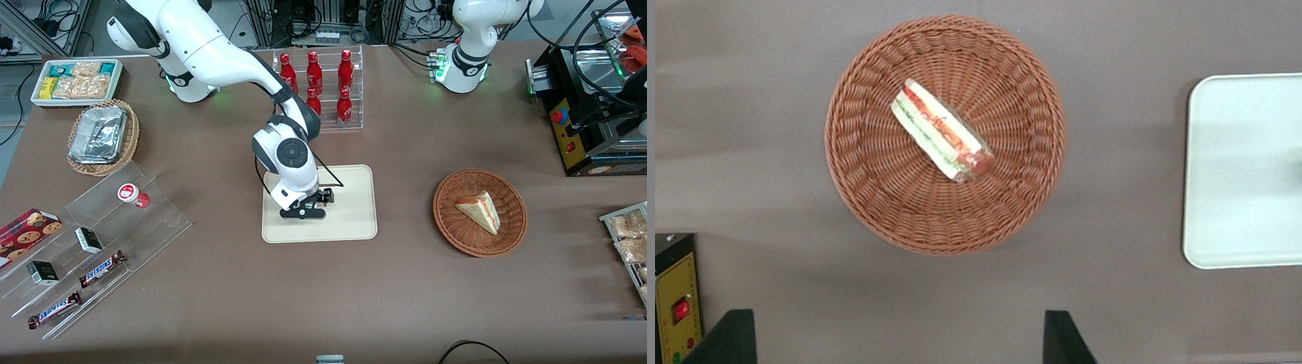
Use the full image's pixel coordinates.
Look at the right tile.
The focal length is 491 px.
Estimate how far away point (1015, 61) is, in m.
0.58
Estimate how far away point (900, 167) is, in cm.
62.5
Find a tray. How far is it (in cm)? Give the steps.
Location: (1253, 167)
Edges: (1261, 75), (1261, 265)
Span in pixels = 265 − 75 = 190 px
True span ≈ 25.8 cm
Distance = focal length × true span / span in pixels = 491 × 25.8 / 190 = 66.7 cm
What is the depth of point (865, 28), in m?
0.61
